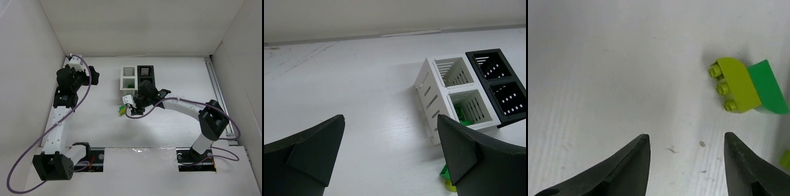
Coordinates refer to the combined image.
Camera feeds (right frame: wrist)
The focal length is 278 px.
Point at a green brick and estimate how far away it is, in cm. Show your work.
Pixel: (766, 85)
Endpoints: (756, 64), (778, 113)
Size in pixels = sqrt((778 - 756)**2 + (113 - 64)**2) = 54 px
True size ~ 4.4 cm
Depth = focal length * true size / size in pixels = 278 * 4.4 / 54 = 22.7 cm
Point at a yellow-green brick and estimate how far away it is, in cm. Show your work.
Pixel: (736, 84)
Endpoints: (722, 57), (746, 110)
Size in pixels = sqrt((746 - 722)**2 + (110 - 57)**2) = 58 px
True size ~ 4.6 cm
Depth = focal length * true size / size in pixels = 278 * 4.6 / 58 = 22.0 cm
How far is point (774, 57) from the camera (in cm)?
25.7
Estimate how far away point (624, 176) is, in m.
0.098
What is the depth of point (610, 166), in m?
0.100
